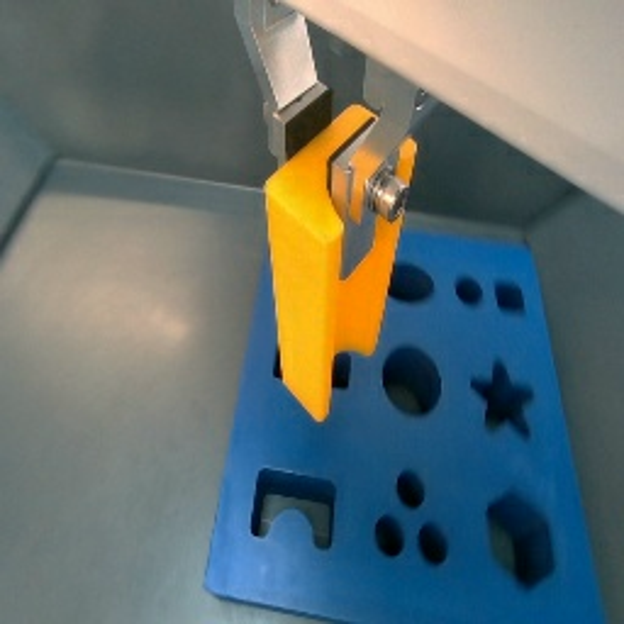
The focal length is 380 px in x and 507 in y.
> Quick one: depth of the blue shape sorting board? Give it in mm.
243 mm
